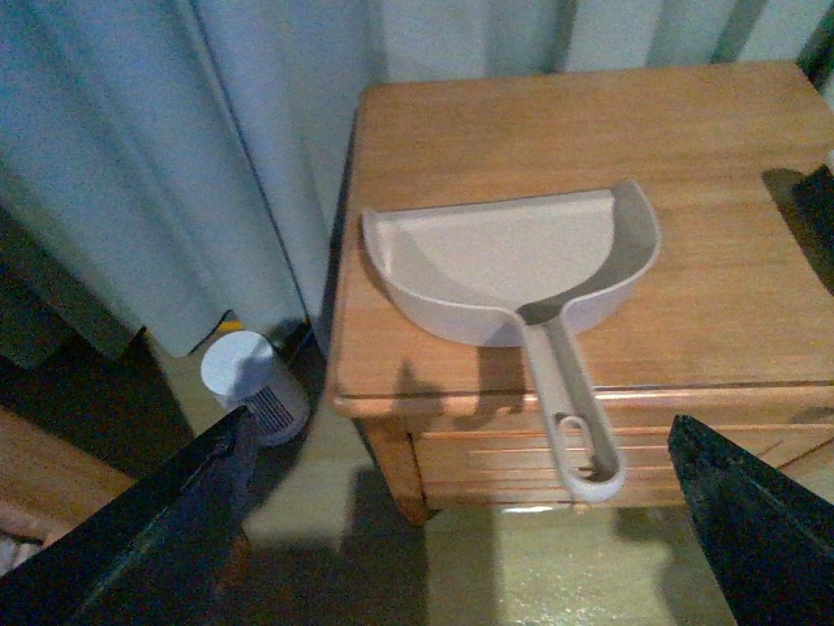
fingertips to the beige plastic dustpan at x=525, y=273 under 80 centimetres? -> Yes.
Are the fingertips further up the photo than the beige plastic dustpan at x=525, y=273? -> No.
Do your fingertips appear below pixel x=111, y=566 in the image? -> No.
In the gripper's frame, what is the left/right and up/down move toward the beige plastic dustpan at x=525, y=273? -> Right by 8.0 centimetres; down by 10.7 centimetres.
